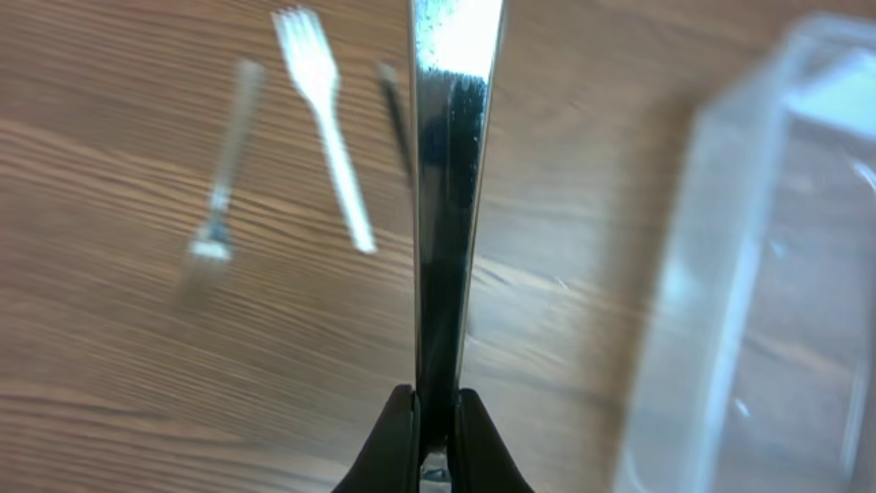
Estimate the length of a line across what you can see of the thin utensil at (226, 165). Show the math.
Actual size ≈ 16.5 cm
Edges: (203, 290), (247, 60)
Apparent size = √((247 − 203)² + (290 − 60)²) = 234 px
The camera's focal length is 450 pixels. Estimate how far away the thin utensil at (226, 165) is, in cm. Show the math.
Depth = focal length × actual size / apparent size = 450 × 16.5 / 234 = 31.7 cm
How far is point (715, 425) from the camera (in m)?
0.311
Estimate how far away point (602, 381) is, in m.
0.310
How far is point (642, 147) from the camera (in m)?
0.324
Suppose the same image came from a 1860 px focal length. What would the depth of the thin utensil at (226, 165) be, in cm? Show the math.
Depth = focal length × actual size / apparent size = 1860 × 16.5 / 234 = 131.2 cm
